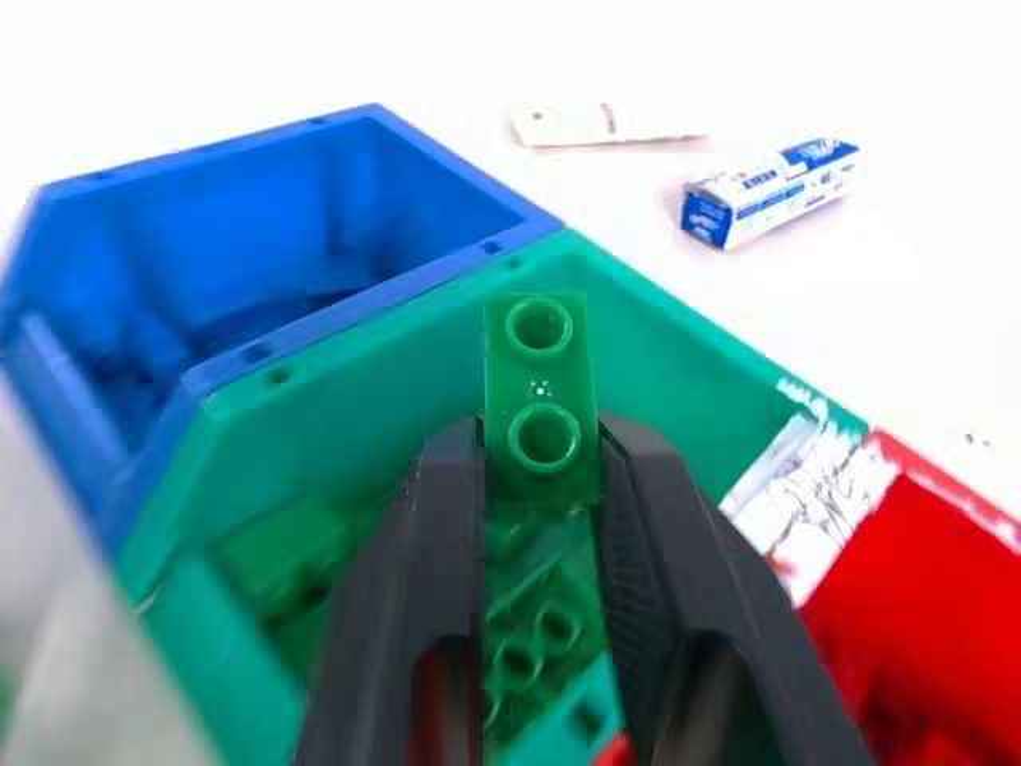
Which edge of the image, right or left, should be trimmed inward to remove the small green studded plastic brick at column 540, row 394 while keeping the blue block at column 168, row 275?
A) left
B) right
B
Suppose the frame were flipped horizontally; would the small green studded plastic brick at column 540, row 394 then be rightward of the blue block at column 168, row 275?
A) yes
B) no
B
